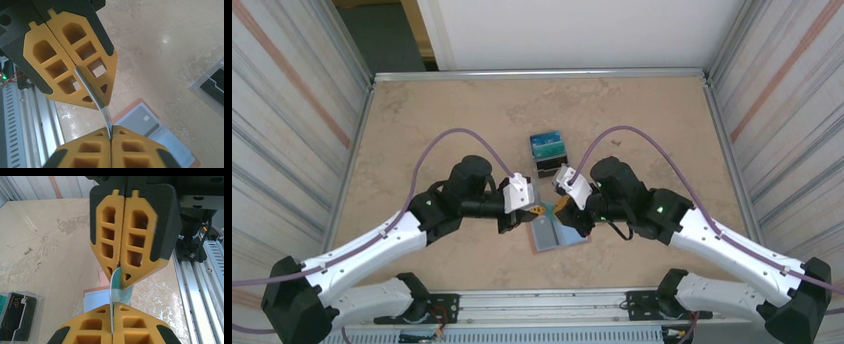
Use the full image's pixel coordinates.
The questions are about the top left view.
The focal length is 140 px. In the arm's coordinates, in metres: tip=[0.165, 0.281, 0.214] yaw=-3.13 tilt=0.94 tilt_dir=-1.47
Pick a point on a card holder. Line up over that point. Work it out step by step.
Card holder: at (167, 143)
Spot straight below the gripper: (125, 146)
Offset right in the image: about 0.079 m
Offset up in the image: about 0.003 m
Image right, in the arm's axes = (cos(yaw), sin(yaw)) = (cos(-3.13), sin(-3.13)) = (-1.000, -0.012)
Image up, in the arm's axes = (-sin(yaw), cos(yaw)) = (0.012, -1.000)
Move = offset right * image right + offset up * image up = 0.079 * (-1.000, -0.012) + 0.003 * (0.012, -1.000) = (-0.079, -0.004) m
Goal = tip + move = (0.165, 0.281) + (-0.079, -0.004) = (0.086, 0.277) m
Length of the move = sqrt((-0.079)^2 + (-0.004)^2) = 0.079 m
Already lined up (within 0.02 m)? 0.079 >= 0.02, so no
